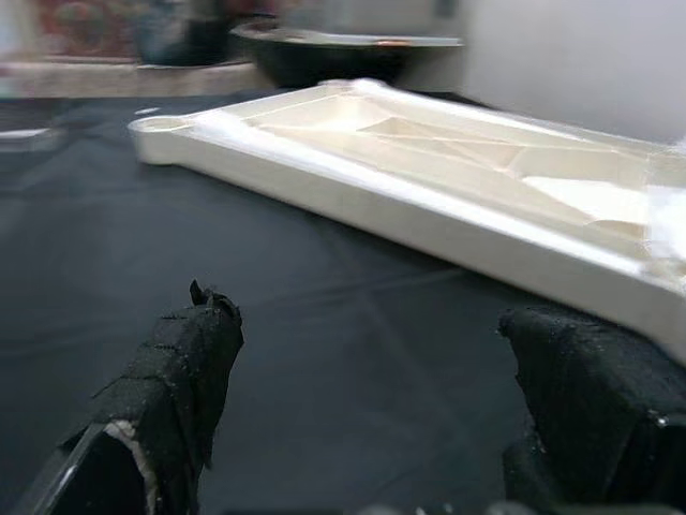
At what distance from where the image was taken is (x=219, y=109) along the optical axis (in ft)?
1.559

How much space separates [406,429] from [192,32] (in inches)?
37.45

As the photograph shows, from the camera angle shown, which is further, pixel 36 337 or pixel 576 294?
pixel 576 294

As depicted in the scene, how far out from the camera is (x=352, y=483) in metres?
0.165

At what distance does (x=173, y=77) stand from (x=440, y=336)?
0.879m

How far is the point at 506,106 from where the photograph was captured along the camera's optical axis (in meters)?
0.732

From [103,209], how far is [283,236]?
0.146m

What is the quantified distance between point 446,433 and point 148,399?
0.152 meters

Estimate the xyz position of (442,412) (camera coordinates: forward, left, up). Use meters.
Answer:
(0.196, -0.042, -0.069)

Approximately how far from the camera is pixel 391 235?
0.318 metres

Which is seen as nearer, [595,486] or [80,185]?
[595,486]

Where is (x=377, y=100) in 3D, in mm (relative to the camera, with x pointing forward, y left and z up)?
(599, -41, 218)

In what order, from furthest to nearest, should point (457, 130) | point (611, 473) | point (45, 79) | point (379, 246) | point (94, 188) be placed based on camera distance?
point (45, 79) → point (457, 130) → point (94, 188) → point (379, 246) → point (611, 473)

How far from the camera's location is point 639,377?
66mm

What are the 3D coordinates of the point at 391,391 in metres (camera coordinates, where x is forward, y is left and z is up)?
(0.205, -0.021, -0.062)

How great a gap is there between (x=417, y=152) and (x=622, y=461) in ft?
1.279

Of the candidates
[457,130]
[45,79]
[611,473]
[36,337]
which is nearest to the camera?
[611,473]

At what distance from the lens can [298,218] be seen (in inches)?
13.82

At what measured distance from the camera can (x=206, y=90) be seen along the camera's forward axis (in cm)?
92.3

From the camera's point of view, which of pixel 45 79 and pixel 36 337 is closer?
pixel 36 337

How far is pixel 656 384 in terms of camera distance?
6.4cm

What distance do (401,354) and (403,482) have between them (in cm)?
7.0

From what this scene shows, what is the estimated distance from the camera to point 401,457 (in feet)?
0.575
